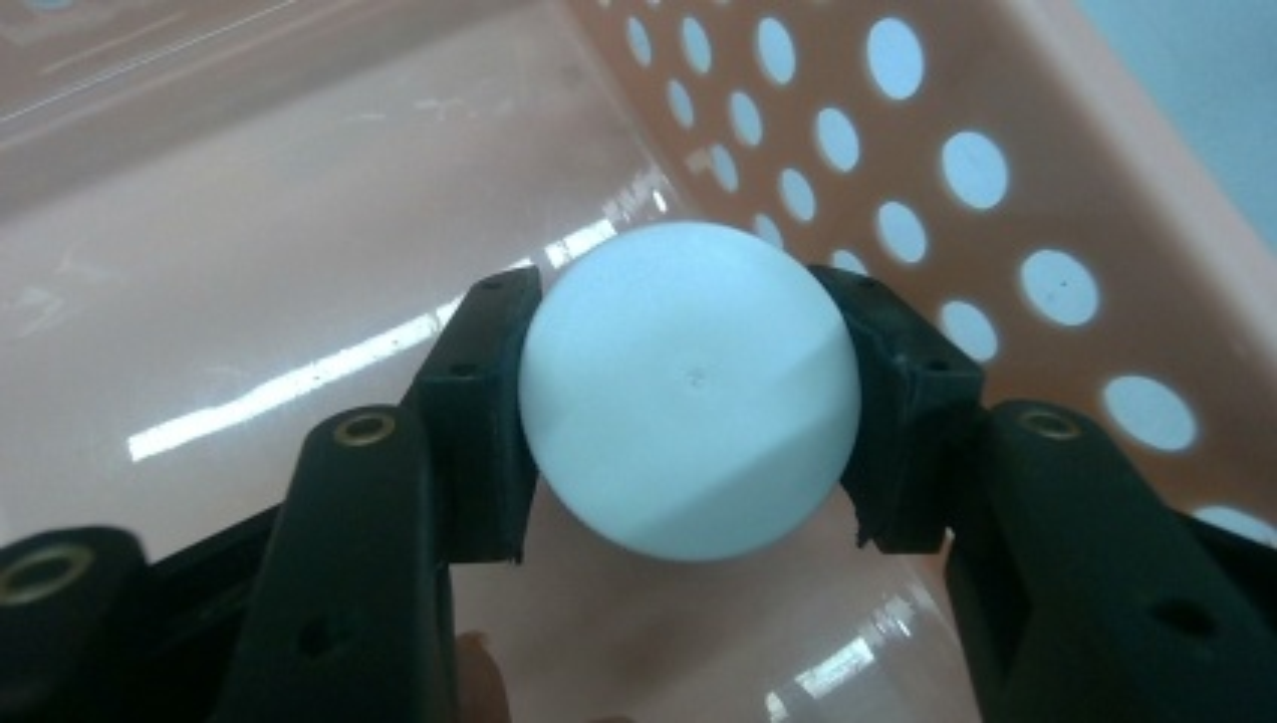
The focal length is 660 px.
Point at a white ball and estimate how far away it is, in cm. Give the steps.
Position in the image: (688, 381)
Endpoints: (522, 391), (859, 391)
Apparent size = 859 − 522 = 337 px
Physical size ≈ 3.8 cm
Distance from the camera = focal length × physical size / apparent size = 660 × 3.8 / 337 = 7.4 cm
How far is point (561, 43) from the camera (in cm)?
14.4
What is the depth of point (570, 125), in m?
0.141
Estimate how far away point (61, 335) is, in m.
0.126
